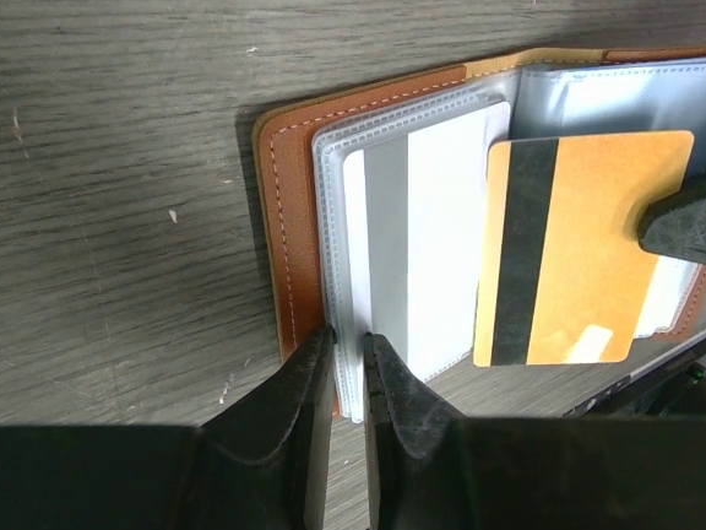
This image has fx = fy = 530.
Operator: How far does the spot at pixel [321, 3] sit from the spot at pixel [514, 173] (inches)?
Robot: 2.7 inches
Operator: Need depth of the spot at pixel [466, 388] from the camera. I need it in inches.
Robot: 8.6 inches
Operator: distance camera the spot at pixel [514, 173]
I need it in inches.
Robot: 5.7 inches
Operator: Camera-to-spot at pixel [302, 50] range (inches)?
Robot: 4.3 inches
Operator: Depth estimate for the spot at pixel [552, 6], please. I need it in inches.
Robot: 5.5 inches
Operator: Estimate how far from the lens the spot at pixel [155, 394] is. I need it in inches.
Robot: 5.2 inches
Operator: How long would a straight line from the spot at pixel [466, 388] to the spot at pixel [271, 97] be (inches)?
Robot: 6.0 inches
